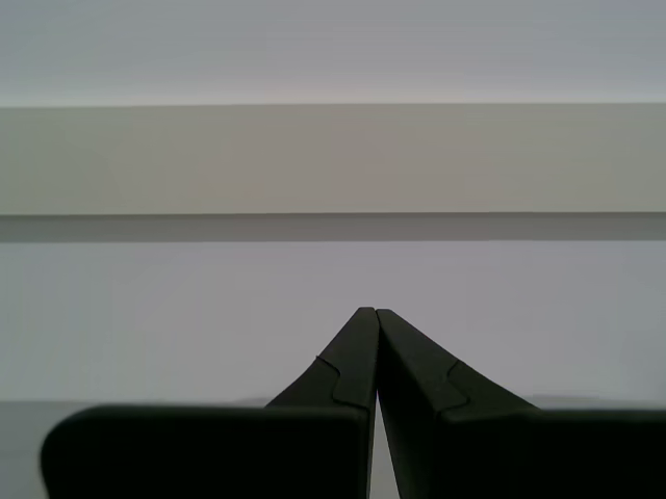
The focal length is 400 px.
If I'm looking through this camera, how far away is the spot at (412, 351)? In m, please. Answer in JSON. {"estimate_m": 0.077}
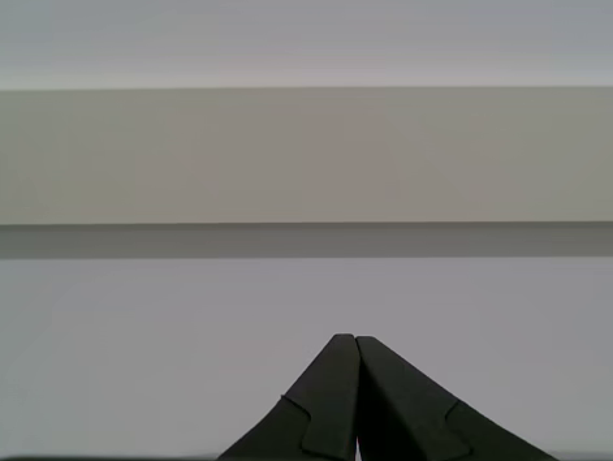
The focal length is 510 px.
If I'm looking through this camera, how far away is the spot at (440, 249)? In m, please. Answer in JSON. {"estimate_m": 0.455}
